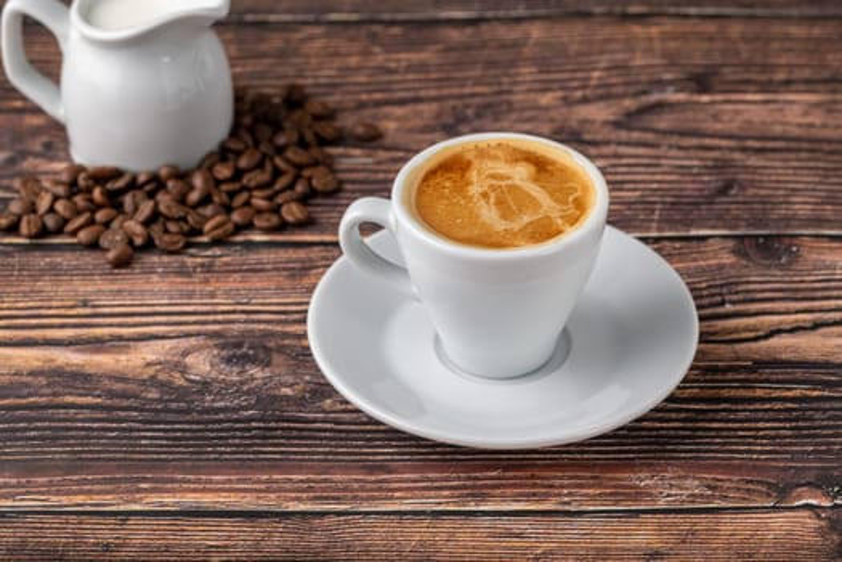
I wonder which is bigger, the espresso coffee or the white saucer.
the white saucer

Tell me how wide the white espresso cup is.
approximately 7.2 centimeters

